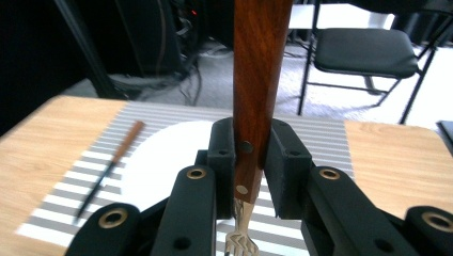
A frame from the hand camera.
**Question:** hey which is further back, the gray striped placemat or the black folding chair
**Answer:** The black folding chair

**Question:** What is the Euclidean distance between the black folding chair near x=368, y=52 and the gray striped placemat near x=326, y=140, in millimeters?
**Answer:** 728 millimeters

